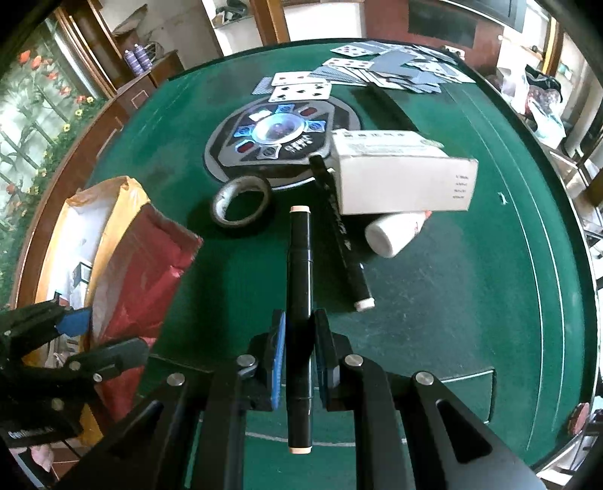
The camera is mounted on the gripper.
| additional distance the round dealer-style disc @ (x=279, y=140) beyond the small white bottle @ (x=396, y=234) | 9 centimeters. |
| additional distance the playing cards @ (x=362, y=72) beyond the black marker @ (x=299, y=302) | 17 centimeters. |
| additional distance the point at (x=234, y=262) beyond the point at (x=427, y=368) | 6 centimeters. |
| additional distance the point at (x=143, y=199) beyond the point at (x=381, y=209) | 8 centimeters. |
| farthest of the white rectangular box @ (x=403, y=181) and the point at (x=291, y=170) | The point at (x=291, y=170). |
